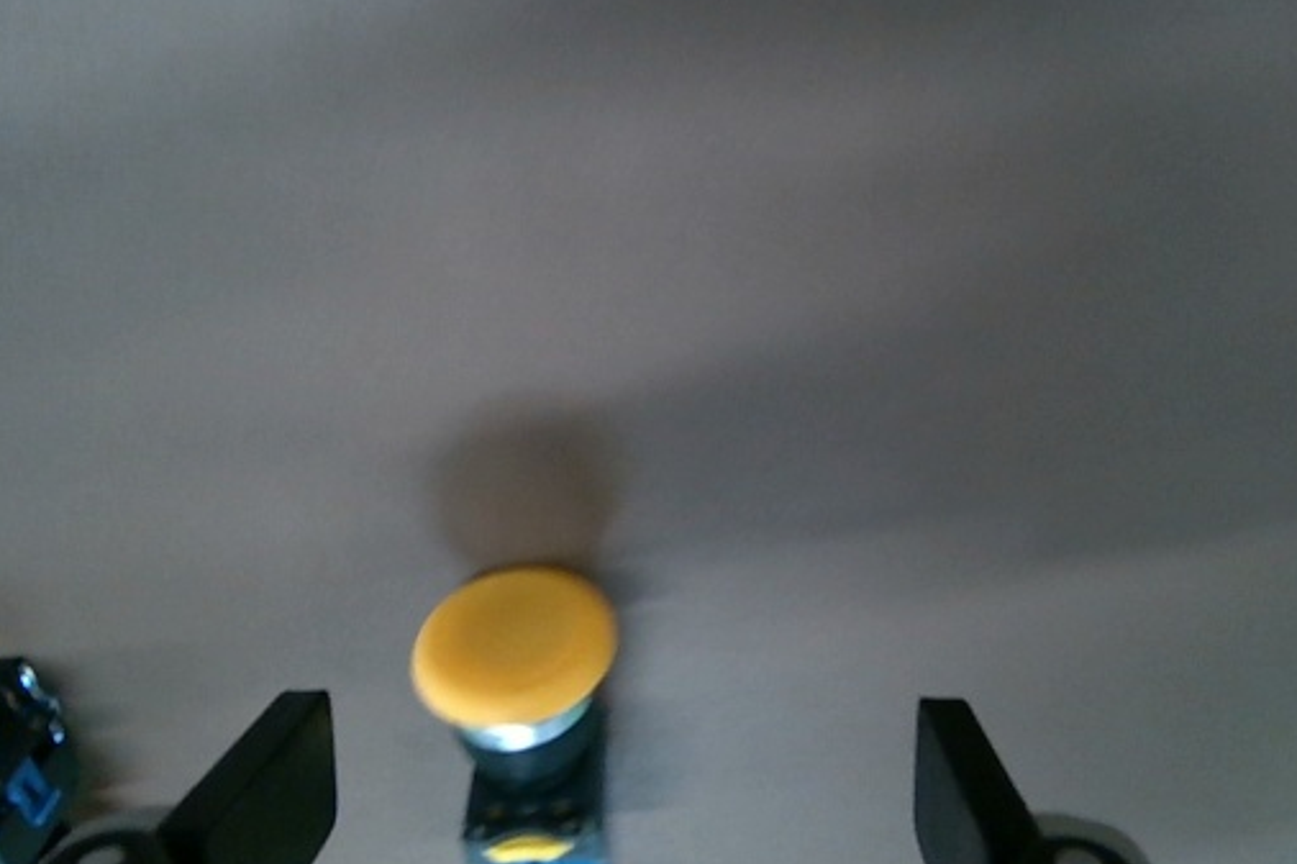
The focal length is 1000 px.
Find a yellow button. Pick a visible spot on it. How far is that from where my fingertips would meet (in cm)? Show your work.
Where the fingertips would meet: pixel (635, 724), depth ≈ 16.4 cm
Yellow button: pixel (516, 647), depth ≈ 18.5 cm
Ahead = object depth - fingertip depth = 18.5 - 16.4 = 2.1 cm
Right of the fingertips ≈ -2.4 cm
Down from the fingertips ≈ -0.7 cm
Straight-line distance = sqrt(ahead^2 + right^2 + down^2) = sqrt(2.1^2 + (-2.4)^2 + (-0.7)^2) = 3.3 cm
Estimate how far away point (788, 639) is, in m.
0.215
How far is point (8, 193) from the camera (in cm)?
16.1
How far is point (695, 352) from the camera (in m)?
0.180
